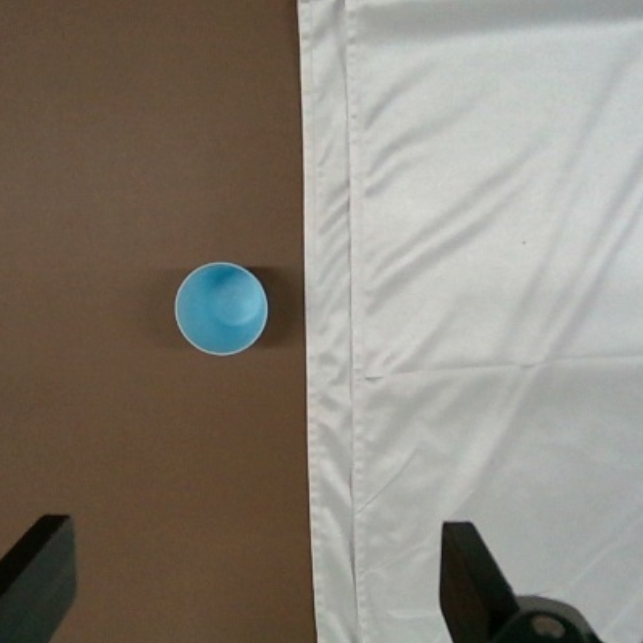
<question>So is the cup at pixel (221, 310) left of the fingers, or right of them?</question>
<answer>For the cup at pixel (221, 310), it's left.</answer>
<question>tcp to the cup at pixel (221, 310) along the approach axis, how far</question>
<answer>The cup at pixel (221, 310): 0.432 m.</answer>
